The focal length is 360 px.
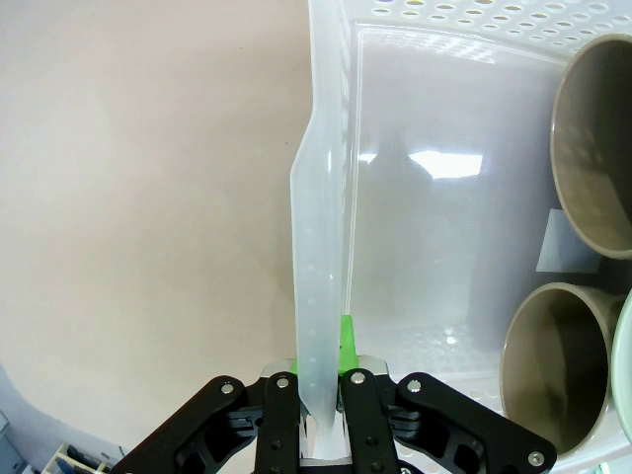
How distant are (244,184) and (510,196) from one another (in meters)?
0.145

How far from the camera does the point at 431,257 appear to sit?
19.2 centimetres

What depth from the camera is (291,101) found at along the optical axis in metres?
0.164

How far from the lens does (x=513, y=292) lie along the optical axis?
0.194 m

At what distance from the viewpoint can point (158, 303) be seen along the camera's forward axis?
0.726ft

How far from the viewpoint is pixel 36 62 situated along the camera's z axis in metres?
0.166

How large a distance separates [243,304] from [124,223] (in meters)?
0.091

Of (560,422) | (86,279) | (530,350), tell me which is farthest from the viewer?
(86,279)

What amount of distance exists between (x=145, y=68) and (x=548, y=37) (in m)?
0.216

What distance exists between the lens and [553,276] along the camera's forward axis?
188 mm

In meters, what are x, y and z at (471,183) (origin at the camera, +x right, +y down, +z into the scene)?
(0.083, -0.031, 0.177)

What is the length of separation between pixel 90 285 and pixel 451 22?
28.3 centimetres

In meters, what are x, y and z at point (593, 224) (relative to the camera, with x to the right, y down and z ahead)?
(0.141, -0.009, 0.142)

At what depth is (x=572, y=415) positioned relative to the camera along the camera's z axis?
5.51 inches

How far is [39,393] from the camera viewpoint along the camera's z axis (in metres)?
0.311

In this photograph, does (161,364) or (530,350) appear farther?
(161,364)

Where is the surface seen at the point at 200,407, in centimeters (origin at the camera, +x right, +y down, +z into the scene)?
(-3.3, 4.8, 9.3)

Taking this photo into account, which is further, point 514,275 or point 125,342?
point 125,342

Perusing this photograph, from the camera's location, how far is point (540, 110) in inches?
6.28

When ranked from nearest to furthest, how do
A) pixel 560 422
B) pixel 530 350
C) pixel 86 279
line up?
1. pixel 560 422
2. pixel 530 350
3. pixel 86 279

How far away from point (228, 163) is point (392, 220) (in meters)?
0.091

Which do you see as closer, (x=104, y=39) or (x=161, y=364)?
(x=104, y=39)

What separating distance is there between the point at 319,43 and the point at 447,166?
108 mm
